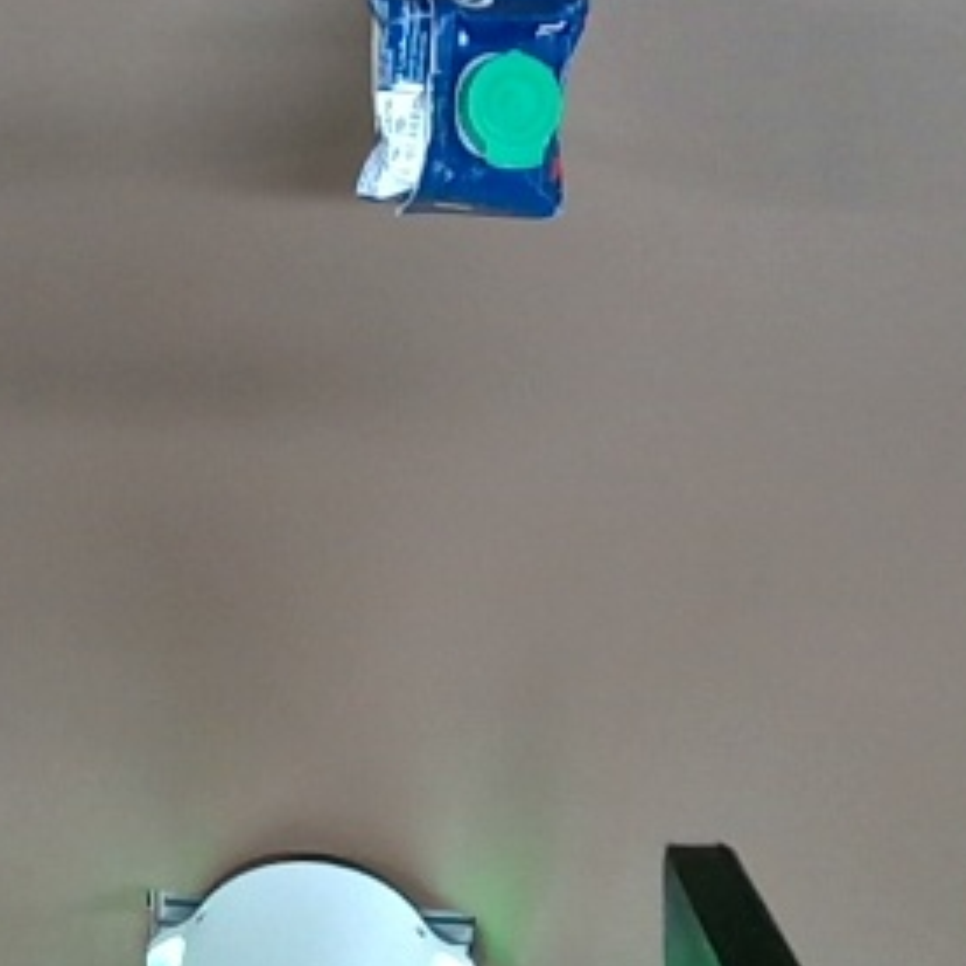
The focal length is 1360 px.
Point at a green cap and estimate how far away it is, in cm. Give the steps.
Pixel: (512, 92)
Opposite edges: (509, 54), (509, 166)
Apparent span = 166 - 54 = 112 px
Real span ~ 3.3 cm
Distance from the camera = focal length * real span / apparent span = 1360 * 3.3 / 112 = 40.1 cm
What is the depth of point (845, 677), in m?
0.701
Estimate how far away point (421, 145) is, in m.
0.414
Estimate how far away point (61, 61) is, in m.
0.619
